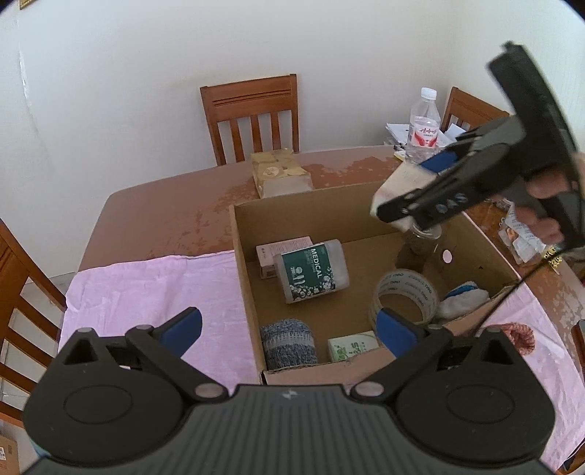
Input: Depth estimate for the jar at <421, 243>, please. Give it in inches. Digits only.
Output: 12.0
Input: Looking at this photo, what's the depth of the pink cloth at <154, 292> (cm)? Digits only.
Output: 34.9
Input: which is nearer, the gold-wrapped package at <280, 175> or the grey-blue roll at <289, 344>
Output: grey-blue roll
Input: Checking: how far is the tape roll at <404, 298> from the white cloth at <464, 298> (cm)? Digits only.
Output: 8.7
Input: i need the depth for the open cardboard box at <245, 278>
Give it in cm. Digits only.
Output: 25.6
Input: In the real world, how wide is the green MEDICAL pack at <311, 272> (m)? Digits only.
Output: 0.082
